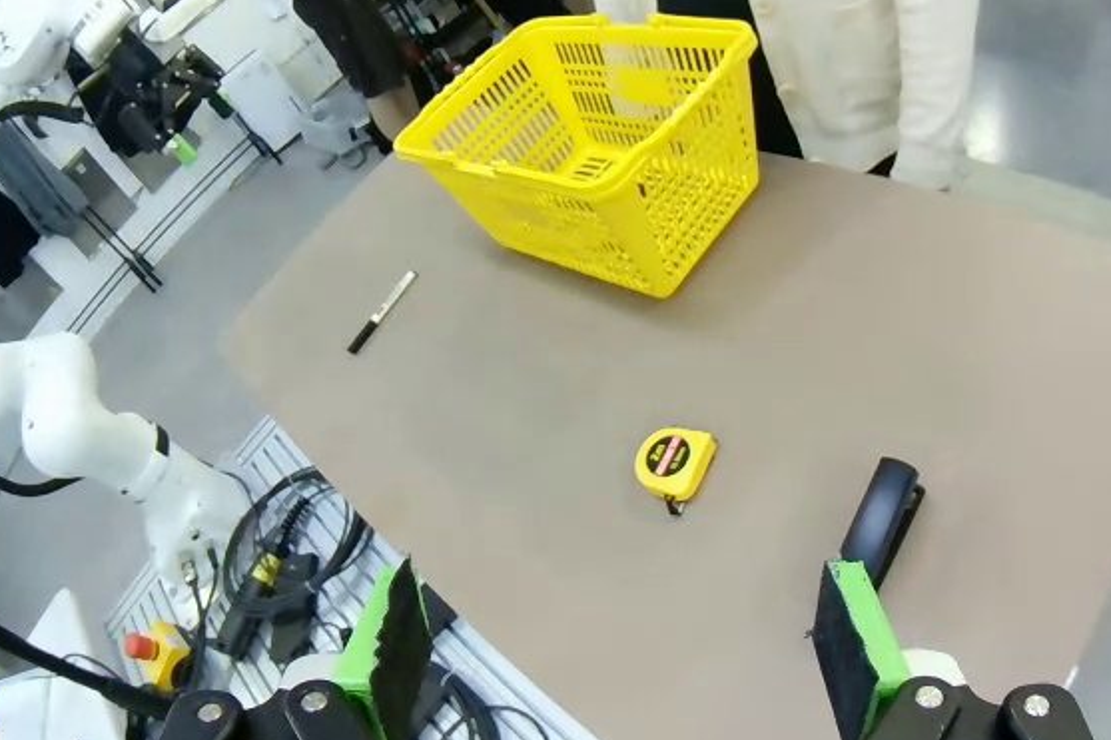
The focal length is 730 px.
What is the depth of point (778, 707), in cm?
46.7
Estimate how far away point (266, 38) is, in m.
3.650
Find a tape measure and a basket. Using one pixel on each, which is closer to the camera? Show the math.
Tape measure: at (673, 463), depth ≈ 58.1 cm
Basket: at (593, 140), depth ≈ 90.8 cm
Comparison: 58.1 < 90.8
Answer: tape measure
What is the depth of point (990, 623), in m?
0.424
